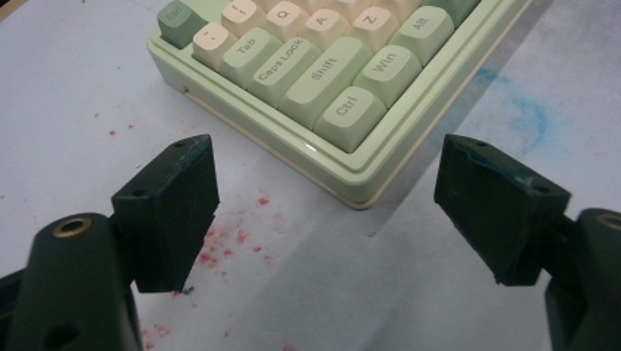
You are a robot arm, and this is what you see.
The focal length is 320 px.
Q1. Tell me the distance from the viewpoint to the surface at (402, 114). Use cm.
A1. 11.5 cm

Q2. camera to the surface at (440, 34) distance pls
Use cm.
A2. 12.2 cm

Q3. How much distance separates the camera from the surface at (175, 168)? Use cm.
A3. 8.2 cm

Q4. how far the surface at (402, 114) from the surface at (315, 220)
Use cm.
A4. 5.2 cm

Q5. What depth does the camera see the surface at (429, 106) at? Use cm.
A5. 11.7 cm

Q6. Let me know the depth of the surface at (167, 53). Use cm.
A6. 15.7 cm

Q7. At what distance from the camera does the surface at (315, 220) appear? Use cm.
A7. 12.8 cm

